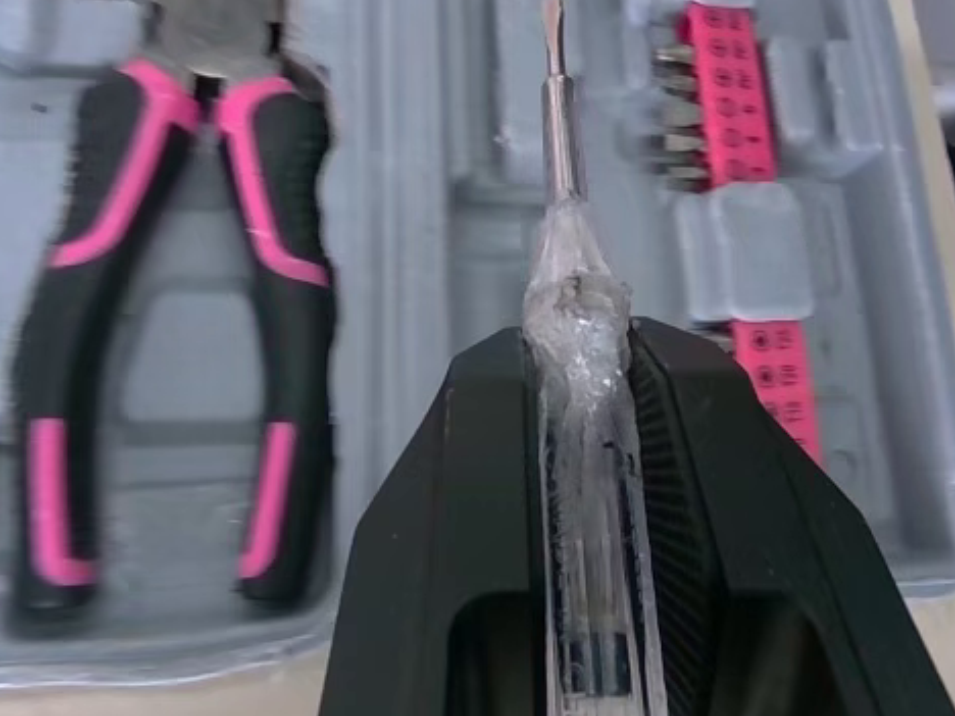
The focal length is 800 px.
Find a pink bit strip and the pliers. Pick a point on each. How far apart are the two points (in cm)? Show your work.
Pink bit strip: at (168, 109), depth ≈ 15.9 cm
Pliers: at (205, 62), depth ≈ 16.8 cm
Difference across the image ≈ 1.3 cm
Depth difference = 16.8 - 15.9 = 0.9 cm
Total distance = √(difference across the image² + depth difference²) = √(1.3² + 0.9²) = 1.6 cm
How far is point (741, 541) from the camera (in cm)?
6.1
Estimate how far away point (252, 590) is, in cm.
14.4
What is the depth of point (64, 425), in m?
0.142
